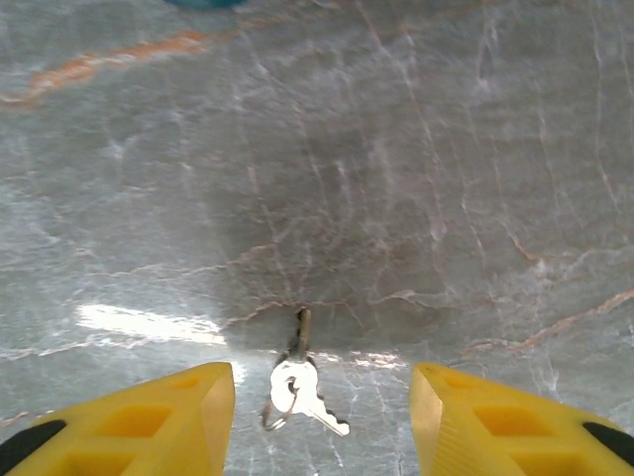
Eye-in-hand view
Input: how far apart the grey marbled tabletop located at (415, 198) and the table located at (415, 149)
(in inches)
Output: It's about 0.6 in.
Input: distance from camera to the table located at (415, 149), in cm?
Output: Close to 11.6 cm.
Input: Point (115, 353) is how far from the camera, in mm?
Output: About 126 mm from the camera.
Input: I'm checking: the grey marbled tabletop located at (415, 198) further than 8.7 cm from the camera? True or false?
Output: True
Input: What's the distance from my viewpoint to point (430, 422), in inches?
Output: About 3.1 in.
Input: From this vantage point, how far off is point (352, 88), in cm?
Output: The camera is 11.4 cm from point (352, 88).
